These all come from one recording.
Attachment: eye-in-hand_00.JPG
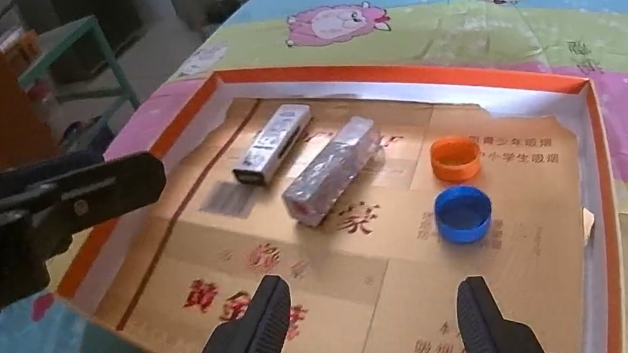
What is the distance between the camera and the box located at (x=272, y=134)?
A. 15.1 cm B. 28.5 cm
B. 28.5 cm

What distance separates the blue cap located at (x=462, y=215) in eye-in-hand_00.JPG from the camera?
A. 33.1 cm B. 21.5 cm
B. 21.5 cm

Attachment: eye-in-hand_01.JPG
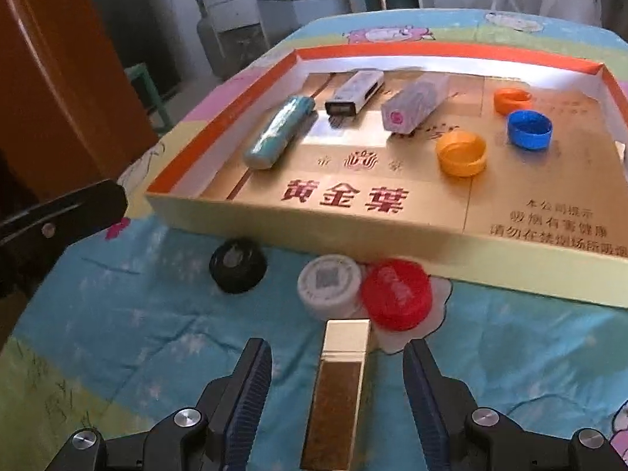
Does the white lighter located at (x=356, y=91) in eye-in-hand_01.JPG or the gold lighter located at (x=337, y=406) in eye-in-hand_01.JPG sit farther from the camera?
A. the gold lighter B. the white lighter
B. the white lighter

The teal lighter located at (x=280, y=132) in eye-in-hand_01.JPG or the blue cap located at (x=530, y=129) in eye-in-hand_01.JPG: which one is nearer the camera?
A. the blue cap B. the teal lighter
A. the blue cap

